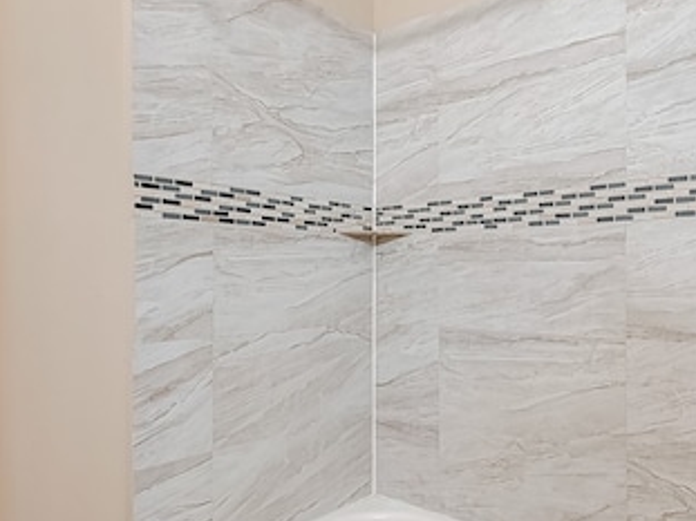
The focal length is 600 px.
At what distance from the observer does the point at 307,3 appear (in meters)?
1.72

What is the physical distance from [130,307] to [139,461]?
0.34m

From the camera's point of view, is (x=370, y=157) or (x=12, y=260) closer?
(x=12, y=260)

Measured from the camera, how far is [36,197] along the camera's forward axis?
126 cm

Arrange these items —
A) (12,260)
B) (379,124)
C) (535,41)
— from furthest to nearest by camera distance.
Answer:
1. (379,124)
2. (535,41)
3. (12,260)

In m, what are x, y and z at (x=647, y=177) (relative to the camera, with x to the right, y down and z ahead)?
(0.70, -0.19, 1.29)

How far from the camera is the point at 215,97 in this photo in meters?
1.51

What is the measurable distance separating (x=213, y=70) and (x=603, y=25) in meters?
0.94

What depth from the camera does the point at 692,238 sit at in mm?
1209

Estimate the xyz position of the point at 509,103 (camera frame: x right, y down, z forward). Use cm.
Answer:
(44, -42, 155)

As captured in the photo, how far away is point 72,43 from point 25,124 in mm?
195

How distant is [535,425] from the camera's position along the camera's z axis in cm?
148

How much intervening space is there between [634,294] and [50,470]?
1285mm

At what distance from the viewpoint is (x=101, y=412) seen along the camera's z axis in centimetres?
135

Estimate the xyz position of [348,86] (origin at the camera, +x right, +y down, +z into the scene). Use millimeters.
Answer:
(17, -522, 1817)

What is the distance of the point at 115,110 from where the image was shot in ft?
4.50

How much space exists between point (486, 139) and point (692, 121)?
1.76 feet

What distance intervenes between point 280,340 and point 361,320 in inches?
11.8

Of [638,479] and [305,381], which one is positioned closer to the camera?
[638,479]

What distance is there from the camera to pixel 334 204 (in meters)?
1.77

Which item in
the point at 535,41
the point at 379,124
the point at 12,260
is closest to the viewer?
the point at 12,260

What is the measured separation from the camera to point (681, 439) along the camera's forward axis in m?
1.22
